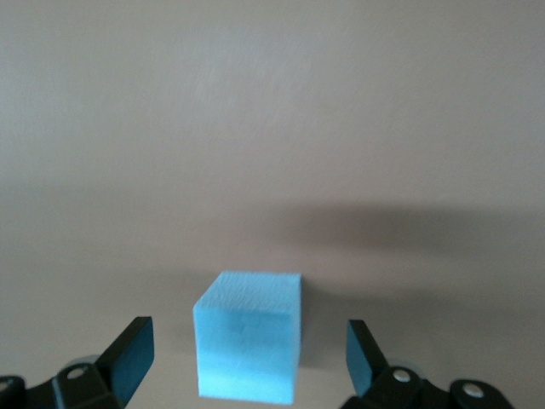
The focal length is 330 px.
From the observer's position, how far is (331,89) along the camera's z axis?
8.58 inches

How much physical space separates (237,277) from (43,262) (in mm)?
169

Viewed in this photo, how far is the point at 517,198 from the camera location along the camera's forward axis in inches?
8.38

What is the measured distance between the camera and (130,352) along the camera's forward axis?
12.6 cm

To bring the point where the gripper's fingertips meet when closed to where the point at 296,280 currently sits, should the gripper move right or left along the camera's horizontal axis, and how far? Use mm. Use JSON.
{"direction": "right", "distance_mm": 26}

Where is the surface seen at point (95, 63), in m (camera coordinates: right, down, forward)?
(-0.129, -0.103, 0.236)

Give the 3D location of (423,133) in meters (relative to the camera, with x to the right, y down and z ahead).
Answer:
(0.097, -0.047, 0.214)

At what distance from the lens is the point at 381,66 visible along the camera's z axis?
0.211 meters

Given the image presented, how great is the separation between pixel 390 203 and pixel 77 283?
0.831 ft

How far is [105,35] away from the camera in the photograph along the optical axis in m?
0.232

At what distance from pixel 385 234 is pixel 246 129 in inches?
4.76

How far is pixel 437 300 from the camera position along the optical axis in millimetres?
231

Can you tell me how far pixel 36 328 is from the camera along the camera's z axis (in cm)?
28.2

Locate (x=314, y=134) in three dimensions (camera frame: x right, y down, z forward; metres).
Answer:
(0.027, -0.049, 0.224)

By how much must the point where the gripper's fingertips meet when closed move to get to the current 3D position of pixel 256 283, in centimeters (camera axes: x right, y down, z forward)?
(-0.1, -0.7, 6.0)

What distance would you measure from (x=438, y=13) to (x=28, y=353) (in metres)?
0.412

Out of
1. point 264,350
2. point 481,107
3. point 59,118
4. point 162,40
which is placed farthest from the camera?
point 59,118

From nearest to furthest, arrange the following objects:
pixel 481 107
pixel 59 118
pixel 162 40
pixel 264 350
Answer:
pixel 264 350 → pixel 481 107 → pixel 162 40 → pixel 59 118

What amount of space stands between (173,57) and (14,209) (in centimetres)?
18.1

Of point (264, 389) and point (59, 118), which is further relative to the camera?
point (59, 118)

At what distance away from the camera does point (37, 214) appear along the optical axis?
26.3 centimetres

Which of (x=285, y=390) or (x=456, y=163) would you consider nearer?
(x=285, y=390)

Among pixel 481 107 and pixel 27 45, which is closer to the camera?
pixel 481 107

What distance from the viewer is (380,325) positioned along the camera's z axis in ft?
0.786

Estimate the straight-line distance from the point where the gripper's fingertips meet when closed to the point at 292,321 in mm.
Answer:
31

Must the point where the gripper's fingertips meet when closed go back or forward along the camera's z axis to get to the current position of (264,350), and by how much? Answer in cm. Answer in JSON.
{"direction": "forward", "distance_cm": 2.2}

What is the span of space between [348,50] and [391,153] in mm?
73
